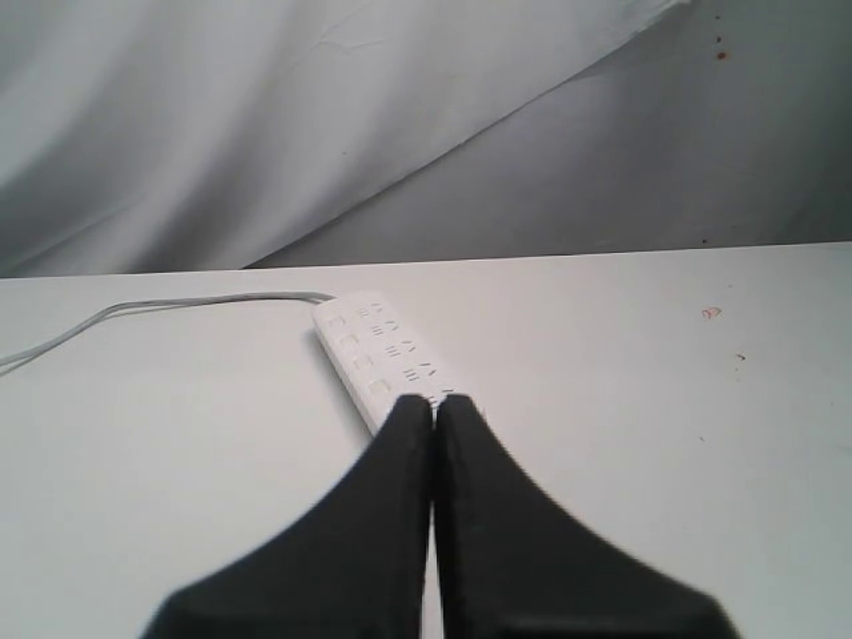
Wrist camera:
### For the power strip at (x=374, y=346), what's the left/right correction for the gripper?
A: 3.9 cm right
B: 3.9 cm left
B

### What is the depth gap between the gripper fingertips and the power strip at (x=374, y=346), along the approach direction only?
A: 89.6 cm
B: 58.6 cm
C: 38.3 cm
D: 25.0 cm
C

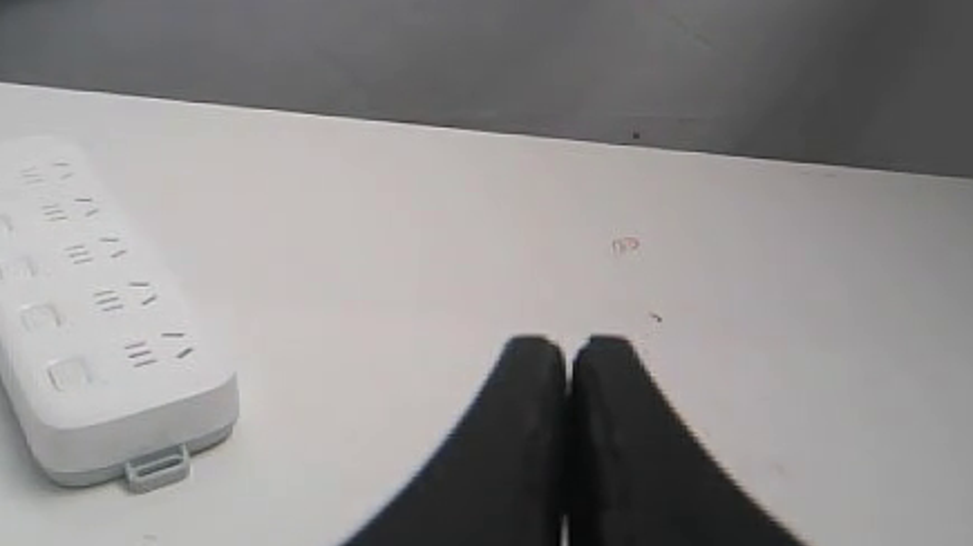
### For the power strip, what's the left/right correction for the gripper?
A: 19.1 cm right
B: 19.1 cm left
B

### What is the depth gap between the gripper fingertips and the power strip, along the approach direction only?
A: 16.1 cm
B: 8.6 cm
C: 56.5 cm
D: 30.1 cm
D

